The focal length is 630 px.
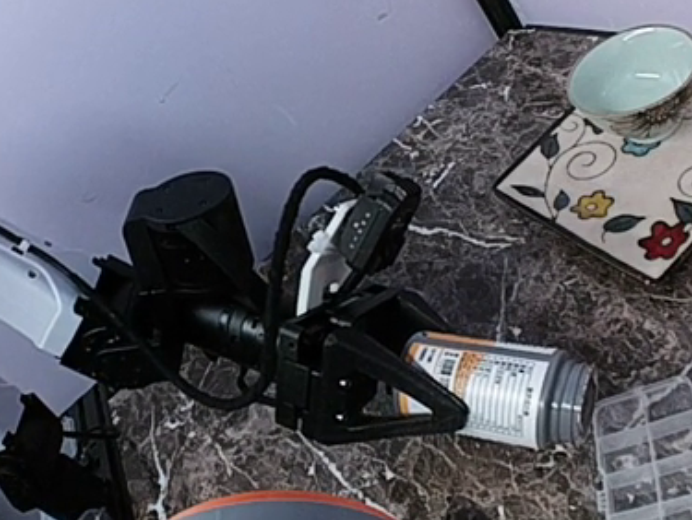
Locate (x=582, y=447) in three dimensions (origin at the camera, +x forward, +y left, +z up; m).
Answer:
(0.365, -0.148, -0.116)

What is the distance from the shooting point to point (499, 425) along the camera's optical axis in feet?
0.999

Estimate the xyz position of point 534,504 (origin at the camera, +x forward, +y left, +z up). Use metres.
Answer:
(0.356, -0.116, -0.148)

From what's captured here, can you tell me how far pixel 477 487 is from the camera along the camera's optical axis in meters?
0.387

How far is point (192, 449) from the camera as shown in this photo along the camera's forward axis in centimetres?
56.6

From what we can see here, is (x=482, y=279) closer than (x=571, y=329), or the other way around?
(x=571, y=329)

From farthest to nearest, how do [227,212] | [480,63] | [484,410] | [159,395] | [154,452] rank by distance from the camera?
[480,63] > [159,395] > [154,452] > [227,212] > [484,410]

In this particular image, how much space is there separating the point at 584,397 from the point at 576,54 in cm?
49.0

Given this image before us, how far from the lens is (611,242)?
441 mm

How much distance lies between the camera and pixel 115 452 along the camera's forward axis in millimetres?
630

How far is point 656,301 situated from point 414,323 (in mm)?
174

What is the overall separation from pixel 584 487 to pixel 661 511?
5.3 cm

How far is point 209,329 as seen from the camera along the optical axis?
1.298 ft

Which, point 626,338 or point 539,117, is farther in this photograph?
point 539,117

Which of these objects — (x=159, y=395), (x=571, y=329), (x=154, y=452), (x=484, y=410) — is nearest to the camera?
(x=484, y=410)

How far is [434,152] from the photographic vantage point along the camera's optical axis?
2.272 feet

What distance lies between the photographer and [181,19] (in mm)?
650

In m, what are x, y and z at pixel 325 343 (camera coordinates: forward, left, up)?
(0.321, 0.010, -0.043)

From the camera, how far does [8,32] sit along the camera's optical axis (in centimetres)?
57.0

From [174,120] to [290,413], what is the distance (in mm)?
452

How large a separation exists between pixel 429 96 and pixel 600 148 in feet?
1.147

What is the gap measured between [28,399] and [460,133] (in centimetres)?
51.9

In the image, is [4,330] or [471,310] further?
[4,330]
